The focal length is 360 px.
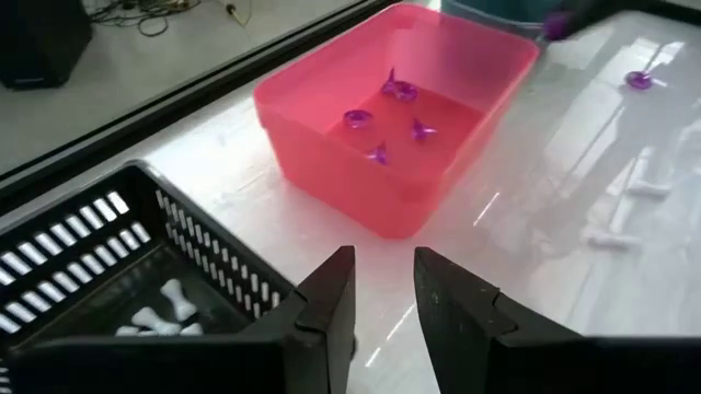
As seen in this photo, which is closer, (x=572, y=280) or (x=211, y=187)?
(x=572, y=280)

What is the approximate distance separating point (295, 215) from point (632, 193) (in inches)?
9.62

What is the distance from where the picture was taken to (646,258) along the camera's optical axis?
0.22 metres

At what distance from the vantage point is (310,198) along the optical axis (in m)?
0.24

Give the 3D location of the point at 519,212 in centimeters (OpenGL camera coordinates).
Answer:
(11.4, -0.9, -24.3)

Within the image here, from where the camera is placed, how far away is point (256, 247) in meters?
0.22

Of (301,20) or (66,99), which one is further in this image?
(301,20)

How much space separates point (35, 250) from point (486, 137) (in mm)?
276

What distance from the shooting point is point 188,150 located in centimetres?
27.3

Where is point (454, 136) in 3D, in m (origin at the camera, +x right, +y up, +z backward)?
(0.082, 0.052, -0.290)

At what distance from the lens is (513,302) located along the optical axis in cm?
7.1

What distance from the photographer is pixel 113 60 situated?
1951 millimetres

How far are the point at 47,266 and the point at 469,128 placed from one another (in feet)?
0.96

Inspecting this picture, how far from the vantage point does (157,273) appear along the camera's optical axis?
0.20 metres

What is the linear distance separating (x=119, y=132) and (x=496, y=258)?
28.2cm

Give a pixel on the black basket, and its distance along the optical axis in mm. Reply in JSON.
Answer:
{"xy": [130, 263], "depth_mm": 202}

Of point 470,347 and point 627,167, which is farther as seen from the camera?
point 627,167

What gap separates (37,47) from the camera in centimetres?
162.9
